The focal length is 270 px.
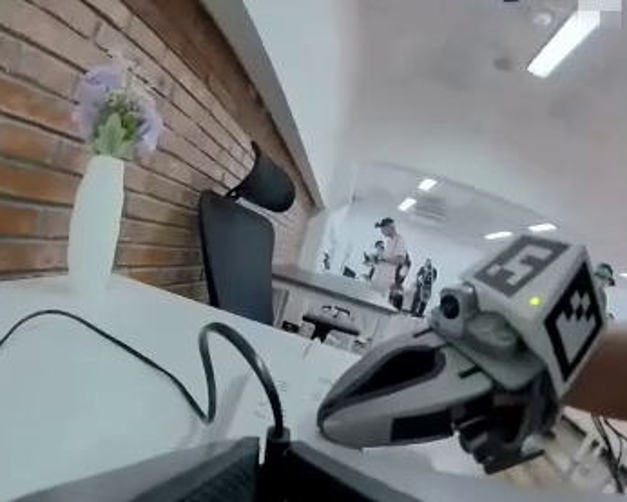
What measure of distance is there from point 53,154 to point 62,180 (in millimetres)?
48

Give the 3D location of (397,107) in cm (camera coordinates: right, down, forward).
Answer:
(92.8, -156.3, 291.3)

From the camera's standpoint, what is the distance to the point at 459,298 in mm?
179

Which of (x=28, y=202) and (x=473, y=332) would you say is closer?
(x=473, y=332)

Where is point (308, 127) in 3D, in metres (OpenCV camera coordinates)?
(-0.013, -0.645, 1.421)

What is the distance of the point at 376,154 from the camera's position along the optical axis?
3009 mm

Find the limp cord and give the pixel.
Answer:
[51, 314]

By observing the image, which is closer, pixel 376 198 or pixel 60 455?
pixel 60 455

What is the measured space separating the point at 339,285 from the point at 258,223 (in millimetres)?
807

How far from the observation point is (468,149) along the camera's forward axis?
2876mm

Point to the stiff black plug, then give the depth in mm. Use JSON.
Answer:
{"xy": [269, 495], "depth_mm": 82}

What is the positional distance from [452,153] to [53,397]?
3460mm

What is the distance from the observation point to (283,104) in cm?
103.2

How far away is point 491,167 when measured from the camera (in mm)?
2860

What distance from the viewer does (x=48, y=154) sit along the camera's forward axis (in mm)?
324

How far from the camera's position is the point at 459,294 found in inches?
7.07

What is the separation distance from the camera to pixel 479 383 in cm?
13.3

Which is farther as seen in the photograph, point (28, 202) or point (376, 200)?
point (376, 200)

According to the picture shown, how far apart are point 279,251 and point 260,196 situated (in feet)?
3.92
